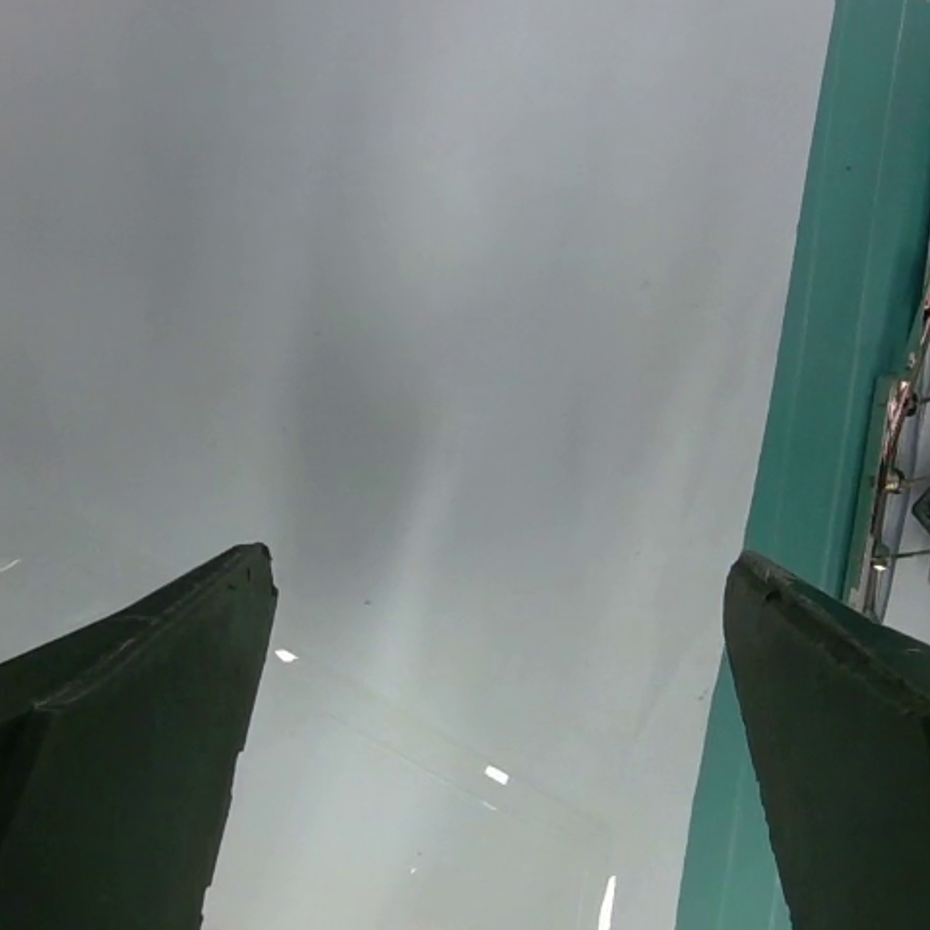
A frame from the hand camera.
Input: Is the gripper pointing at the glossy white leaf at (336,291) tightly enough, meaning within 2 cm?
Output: nope
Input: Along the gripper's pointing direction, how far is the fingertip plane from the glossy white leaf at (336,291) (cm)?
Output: 7.9
